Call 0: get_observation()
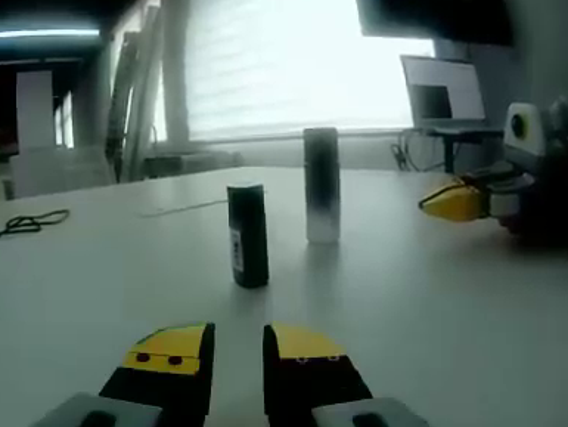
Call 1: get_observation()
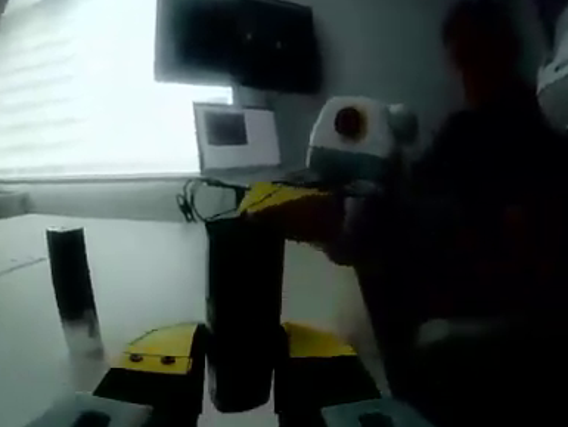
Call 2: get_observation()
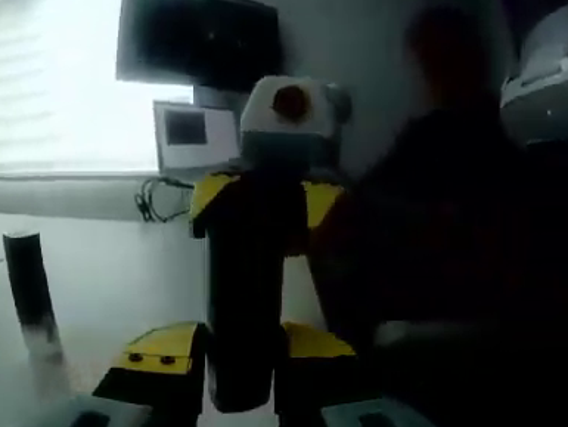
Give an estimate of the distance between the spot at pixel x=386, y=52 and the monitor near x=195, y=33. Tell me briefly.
Best guess: 759 millimeters.
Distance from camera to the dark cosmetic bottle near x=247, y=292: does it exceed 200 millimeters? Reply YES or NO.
NO
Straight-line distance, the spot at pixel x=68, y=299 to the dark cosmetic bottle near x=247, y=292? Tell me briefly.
Straight line: 358 millimeters.
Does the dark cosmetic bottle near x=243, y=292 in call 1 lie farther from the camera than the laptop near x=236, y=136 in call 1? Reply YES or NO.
NO
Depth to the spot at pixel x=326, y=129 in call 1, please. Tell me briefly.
Close to 248 millimeters.
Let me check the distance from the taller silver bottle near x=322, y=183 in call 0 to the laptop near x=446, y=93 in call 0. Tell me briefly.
Close to 887 millimeters.
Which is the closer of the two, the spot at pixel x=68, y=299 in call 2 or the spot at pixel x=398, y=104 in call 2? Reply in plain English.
The spot at pixel x=68, y=299 in call 2, by the look of it.
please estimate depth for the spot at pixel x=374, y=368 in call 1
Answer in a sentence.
It's 238 millimeters away.
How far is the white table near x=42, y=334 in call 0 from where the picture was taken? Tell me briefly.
Roughly 150 millimeters.
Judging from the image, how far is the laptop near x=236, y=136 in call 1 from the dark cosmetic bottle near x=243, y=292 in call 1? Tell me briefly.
Roughly 995 millimeters in a straight line.
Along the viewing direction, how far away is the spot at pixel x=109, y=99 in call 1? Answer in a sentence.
Its depth is about 1228 millimeters.
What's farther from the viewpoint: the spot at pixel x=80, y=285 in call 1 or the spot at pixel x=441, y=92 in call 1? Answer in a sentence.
The spot at pixel x=441, y=92 in call 1 is the more distant one.
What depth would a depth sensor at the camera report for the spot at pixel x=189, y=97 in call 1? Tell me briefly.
1203 millimeters or so.
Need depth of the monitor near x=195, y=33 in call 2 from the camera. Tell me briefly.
Depth: 854 millimeters.
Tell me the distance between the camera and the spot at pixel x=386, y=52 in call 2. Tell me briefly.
1115 millimeters.
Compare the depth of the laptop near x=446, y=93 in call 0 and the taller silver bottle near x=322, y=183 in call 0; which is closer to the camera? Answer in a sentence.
The taller silver bottle is the nearer one.
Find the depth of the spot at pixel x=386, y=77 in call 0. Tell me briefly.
About 1221 millimeters.
